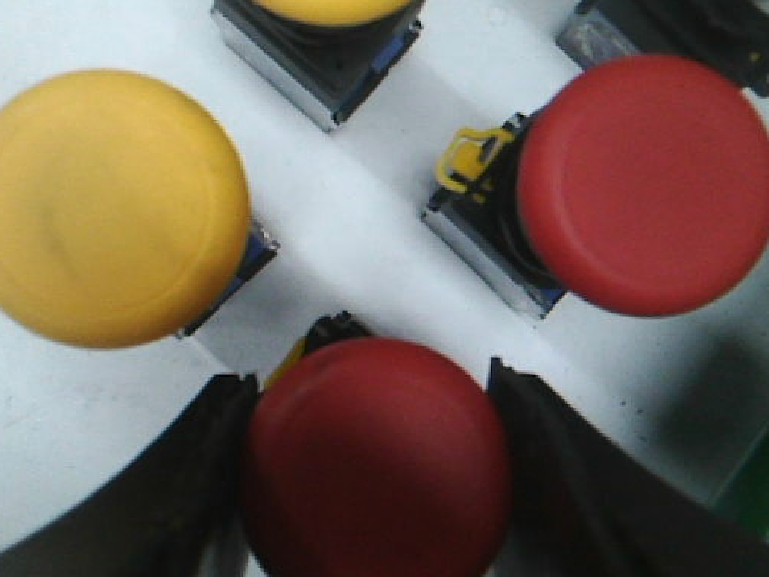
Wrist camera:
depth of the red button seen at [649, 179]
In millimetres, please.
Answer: About 107mm.
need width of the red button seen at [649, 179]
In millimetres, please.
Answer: About 37mm.
